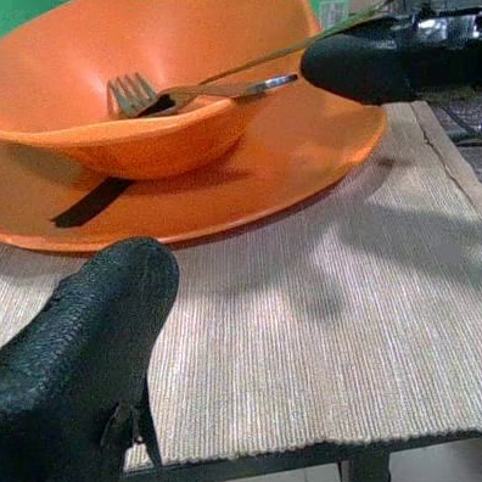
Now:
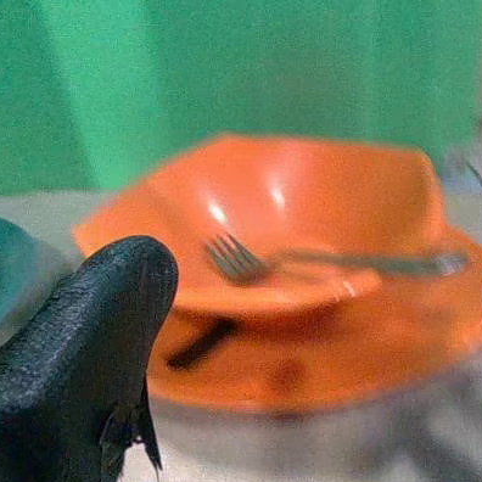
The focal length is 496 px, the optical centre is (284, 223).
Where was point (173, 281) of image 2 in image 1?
on the gripper
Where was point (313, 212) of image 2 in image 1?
[195, 67]
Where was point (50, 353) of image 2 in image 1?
on the gripper
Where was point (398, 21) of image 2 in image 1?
out of view
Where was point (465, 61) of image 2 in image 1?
out of view
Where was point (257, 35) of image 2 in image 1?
out of view
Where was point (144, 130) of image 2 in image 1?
out of view
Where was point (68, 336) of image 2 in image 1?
on the gripper
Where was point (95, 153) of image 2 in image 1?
out of view
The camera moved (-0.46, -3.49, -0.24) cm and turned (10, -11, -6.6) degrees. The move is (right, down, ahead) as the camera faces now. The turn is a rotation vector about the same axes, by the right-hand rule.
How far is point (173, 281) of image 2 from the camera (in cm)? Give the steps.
Match in image 1: it moves with the camera, so can't triangulate
Estimated depth ≈ 10.3 cm
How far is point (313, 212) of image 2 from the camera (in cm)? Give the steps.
Match in image 1: (195, 67)
Lens distortion: small
With the camera's turn undone = (195, 67) rotated by (-10, 11, 6.6) degrees = (305, 156)
Shift in y = 156 − 212 = -56 px
Pixels from centre = 156 − 223 = -67 px
Depth = (focal length × move down − pixels from centre × move ahead) / shift = (496 × (-3.49) − (-67) × (-0.24)) / (-56) = (-1731.04 − 16.08) / (-56) = -1747.12 / (-56) = 31.2 cm
